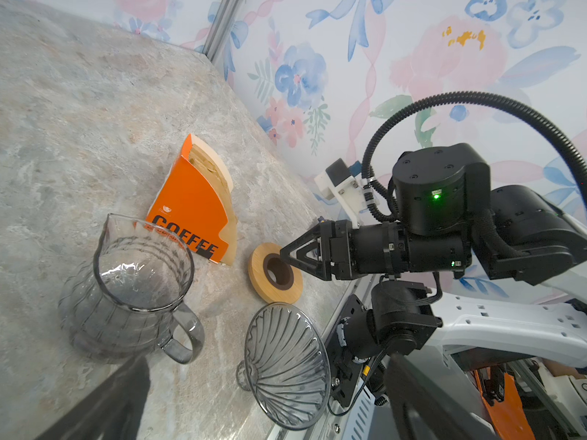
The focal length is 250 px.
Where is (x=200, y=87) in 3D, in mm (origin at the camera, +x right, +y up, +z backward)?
(-233, 304, -593)

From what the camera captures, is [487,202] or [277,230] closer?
[487,202]

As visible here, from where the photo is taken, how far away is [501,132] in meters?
0.521

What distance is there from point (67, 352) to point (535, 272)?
0.432 m

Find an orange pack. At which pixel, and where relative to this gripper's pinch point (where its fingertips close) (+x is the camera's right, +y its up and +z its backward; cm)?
(190, 205), offset (-11.6, 6.8, -19.8)

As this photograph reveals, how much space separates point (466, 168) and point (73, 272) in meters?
0.383

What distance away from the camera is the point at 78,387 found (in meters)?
0.192

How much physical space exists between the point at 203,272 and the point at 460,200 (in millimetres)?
303

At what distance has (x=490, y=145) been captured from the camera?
0.534m

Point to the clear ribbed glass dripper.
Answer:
[286, 366]

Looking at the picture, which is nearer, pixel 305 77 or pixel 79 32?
pixel 79 32

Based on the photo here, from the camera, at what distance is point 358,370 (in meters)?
0.417

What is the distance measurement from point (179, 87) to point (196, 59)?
184 millimetres

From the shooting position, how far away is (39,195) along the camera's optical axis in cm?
24.7

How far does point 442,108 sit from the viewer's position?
1.804 feet

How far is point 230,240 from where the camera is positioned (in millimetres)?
344

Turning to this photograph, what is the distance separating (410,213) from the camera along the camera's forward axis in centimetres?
25.2

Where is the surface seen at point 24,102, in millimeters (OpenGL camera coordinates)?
(-349, 143, -289)

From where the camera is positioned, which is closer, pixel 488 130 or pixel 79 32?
pixel 79 32
